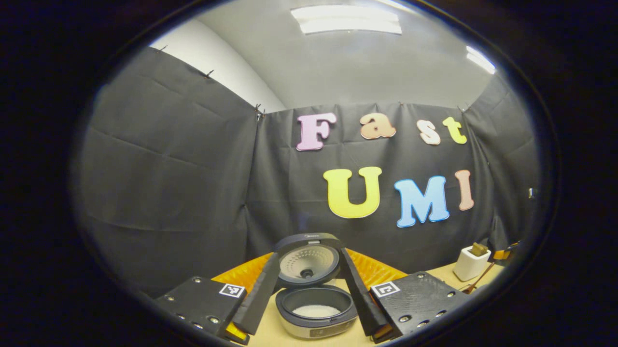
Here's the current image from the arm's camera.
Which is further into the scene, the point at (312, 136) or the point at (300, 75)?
the point at (300, 75)

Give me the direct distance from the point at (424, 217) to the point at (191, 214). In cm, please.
124.8 cm

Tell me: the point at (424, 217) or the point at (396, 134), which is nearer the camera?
the point at (424, 217)

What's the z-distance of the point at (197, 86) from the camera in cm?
65.5 cm

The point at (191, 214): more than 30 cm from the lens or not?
yes

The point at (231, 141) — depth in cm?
96.4 cm

